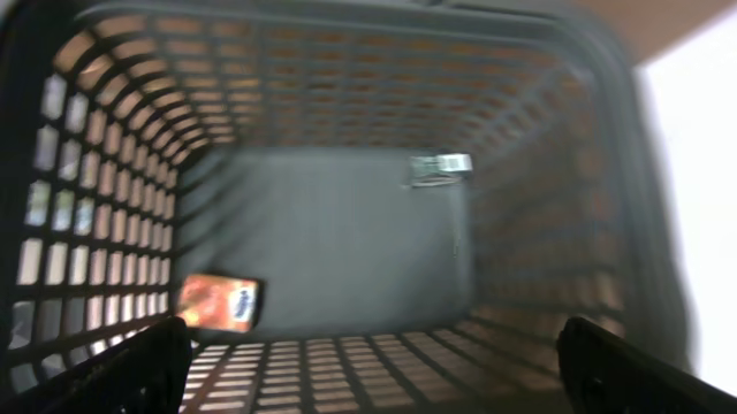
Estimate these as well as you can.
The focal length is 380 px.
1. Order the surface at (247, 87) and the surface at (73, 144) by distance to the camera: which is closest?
I'd say the surface at (73, 144).
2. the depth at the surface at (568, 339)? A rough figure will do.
89mm or so.
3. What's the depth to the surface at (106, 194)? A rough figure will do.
Roughly 289mm.
